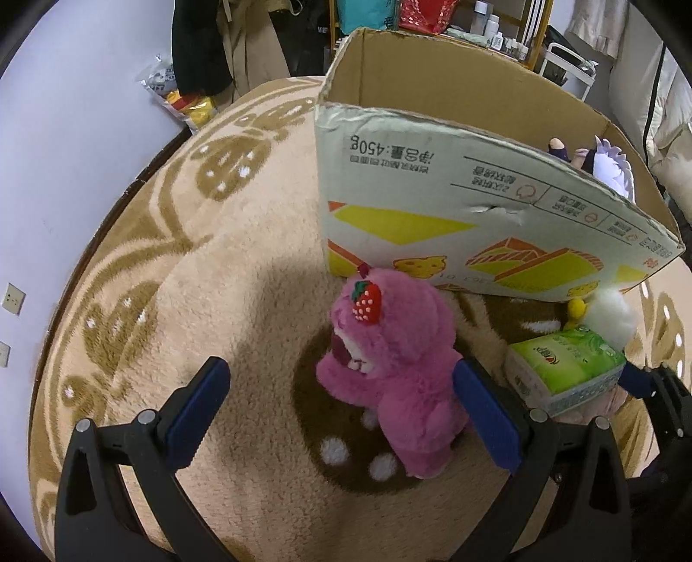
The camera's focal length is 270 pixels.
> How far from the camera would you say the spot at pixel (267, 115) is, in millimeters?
280 millimeters
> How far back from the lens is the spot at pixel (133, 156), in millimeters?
703 millimeters
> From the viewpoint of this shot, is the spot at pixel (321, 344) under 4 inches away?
No
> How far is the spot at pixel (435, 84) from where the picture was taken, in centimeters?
15.3 centimeters
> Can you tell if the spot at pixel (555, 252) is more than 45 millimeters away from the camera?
Yes
